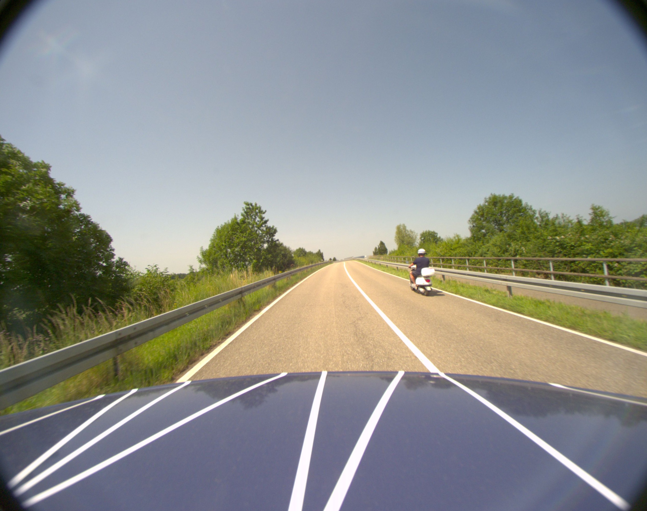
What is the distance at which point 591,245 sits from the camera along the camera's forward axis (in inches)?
366

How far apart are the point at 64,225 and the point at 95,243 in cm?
116

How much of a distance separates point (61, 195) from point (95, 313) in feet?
10.9

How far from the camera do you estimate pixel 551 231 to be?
10.7m

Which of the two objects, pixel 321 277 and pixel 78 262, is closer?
pixel 78 262

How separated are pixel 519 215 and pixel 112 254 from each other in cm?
2227

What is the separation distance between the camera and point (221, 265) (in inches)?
691

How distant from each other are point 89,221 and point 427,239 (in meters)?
32.7

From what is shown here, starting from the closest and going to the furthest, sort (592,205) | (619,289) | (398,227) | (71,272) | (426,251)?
(71,272) → (619,289) → (592,205) → (426,251) → (398,227)

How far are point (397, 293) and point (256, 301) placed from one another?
5622mm

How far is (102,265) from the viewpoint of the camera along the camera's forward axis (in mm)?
6762

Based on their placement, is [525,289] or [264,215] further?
[264,215]

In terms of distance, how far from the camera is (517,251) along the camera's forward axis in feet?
41.1

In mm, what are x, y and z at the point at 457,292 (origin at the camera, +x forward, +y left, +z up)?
(8548, -5005, -1277)

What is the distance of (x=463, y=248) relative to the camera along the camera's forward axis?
19007 mm

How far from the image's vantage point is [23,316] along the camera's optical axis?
485 cm

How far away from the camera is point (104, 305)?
6.89 m

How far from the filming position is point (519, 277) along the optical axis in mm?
11810

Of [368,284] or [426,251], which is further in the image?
[426,251]

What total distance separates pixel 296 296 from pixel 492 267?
1256 centimetres

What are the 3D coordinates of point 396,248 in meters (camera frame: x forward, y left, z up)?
(45.78, -14.33, 1.86)

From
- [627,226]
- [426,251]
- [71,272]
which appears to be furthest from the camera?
[426,251]

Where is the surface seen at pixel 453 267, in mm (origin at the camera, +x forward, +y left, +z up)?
(18521, -10491, -786)
